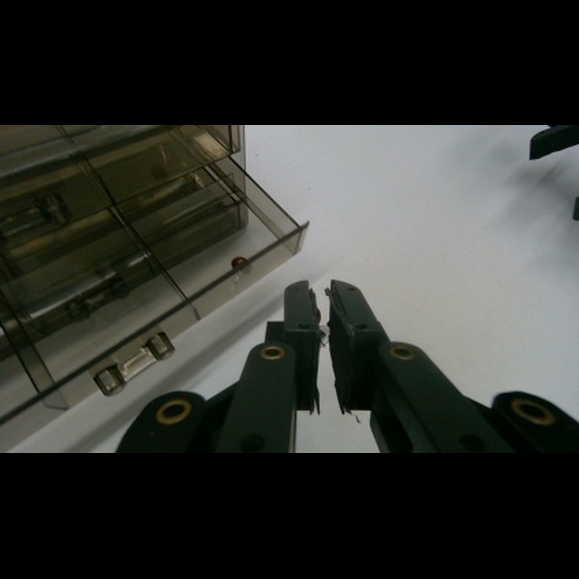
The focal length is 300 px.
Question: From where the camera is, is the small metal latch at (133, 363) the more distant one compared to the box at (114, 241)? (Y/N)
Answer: N

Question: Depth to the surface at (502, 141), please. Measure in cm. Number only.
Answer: 34.6

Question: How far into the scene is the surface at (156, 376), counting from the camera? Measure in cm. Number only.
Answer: 18.1

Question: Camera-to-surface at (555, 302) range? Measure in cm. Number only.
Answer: 24.0

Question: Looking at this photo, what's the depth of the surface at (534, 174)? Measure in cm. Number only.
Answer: 31.9

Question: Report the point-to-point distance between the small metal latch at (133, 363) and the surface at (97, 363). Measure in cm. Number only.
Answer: 1.5

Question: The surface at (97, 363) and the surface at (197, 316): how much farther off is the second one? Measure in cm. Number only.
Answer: 3.4

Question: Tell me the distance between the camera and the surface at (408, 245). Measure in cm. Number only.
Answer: 25.2

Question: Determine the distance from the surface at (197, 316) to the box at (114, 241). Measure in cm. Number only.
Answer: 6.6

